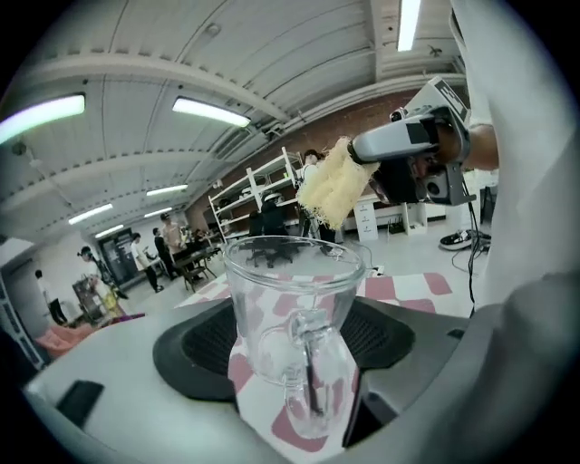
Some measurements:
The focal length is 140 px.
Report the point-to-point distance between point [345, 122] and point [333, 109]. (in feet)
1.2ft
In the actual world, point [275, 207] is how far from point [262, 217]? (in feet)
1.3ft
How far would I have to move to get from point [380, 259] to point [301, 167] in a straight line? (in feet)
7.8ft
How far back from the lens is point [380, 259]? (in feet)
5.3ft
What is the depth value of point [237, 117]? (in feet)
5.3ft
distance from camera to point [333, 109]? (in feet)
6.5ft
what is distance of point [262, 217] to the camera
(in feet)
9.2ft
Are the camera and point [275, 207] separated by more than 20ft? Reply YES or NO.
NO
